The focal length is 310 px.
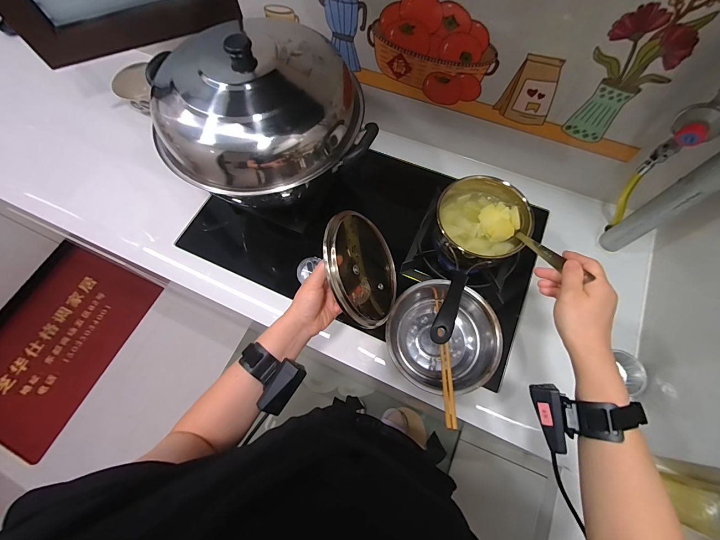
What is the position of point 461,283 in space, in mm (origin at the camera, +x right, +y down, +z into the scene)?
(166, 21, 515)

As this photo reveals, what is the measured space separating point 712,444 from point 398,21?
83.4cm

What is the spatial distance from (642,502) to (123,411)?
1745 mm

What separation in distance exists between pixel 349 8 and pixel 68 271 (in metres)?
1.692

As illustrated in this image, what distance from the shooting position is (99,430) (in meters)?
1.321

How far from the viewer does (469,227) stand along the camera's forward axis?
23.96 inches

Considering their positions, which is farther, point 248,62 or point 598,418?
point 248,62

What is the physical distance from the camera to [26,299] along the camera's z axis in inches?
53.83

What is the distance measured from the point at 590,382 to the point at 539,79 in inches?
21.21

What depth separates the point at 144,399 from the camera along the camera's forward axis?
143.6 centimetres

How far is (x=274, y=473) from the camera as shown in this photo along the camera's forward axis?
0.251m

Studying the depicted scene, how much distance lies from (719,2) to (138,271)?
178.8 cm

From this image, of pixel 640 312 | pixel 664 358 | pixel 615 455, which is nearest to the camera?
pixel 615 455

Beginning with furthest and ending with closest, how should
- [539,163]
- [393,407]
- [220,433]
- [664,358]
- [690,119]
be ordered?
[393,407] > [539,163] > [664,358] > [690,119] > [220,433]

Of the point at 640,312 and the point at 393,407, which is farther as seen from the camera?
the point at 393,407

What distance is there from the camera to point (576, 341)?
347 mm

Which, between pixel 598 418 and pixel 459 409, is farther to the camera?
pixel 459 409

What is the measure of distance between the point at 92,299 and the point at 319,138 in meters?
1.470

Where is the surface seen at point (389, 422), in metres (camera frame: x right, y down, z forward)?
(0.116, 0.587, 1.213)

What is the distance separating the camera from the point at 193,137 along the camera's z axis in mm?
565

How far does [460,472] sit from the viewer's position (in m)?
1.036

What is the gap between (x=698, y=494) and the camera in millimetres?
469

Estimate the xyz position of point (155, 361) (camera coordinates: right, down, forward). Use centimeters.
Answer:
(-97.2, 43.3, 149.9)
